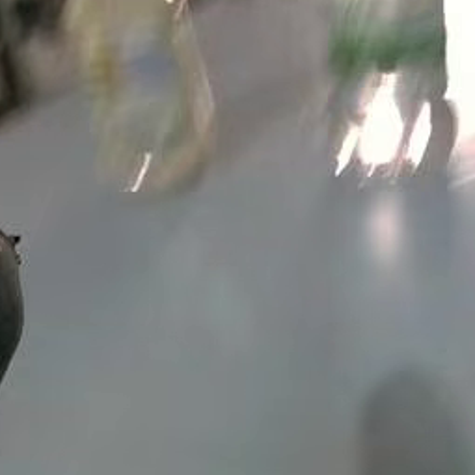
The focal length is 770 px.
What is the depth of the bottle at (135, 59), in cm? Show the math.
True size ≈ 5.5 cm
Edge pixels: (82, 70), (198, 48)
Size in the image = √((198 - 82)² + (70 - 48)²) = 118 px
Distance from the camera = focal length × true size / size in the image = 770 × 5.5 / 118 = 35.9 cm
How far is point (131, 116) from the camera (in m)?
0.365
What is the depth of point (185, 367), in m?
0.253
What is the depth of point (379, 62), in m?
0.329
